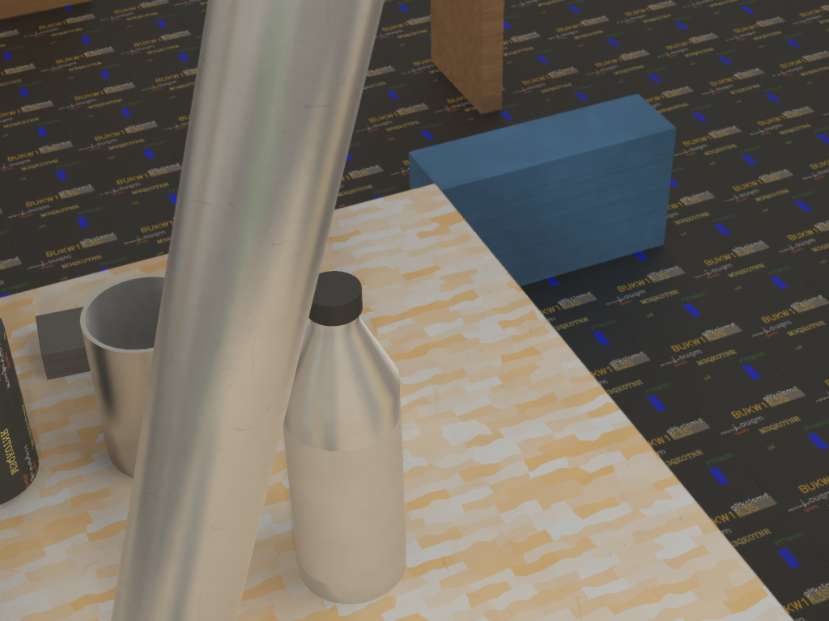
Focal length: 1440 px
Which one is more distant from the lens: the bottle at [346, 452] or pixel [104, 386]?

Pixel [104, 386]

Need the camera-distance difference: pixel [163, 121] minus pixel [299, 407]. A rough figure will do. Write numbers in words.

Eighty-two inches

Find the depth of pixel [379, 563]. A rough figure will do. Write numbers in words.

Thirty-three inches

Estimate the distance that separates pixel [163, 121] and pixel [328, 470]. A rough figure will do. Write numbers in words.

Eighty-five inches

camera to pixel [328, 470] distance pls
A rough figure will do. Write numbers in words.

Thirty-one inches

